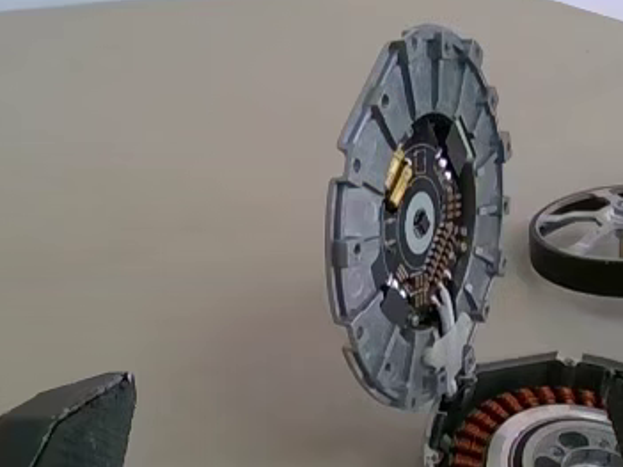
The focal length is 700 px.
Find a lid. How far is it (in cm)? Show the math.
Pixel: (416, 205)
Endpoints: (404, 406), (429, 26)
Apparent size = √((429 - 404)² + (406 - 26)²) = 381 px
Physical size ≈ 7.9 cm
Depth = focal length × physical size / apparent size = 700 × 7.9 / 381 = 14.5 cm
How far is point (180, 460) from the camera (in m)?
0.172
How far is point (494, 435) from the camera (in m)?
0.160
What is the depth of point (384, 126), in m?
0.134
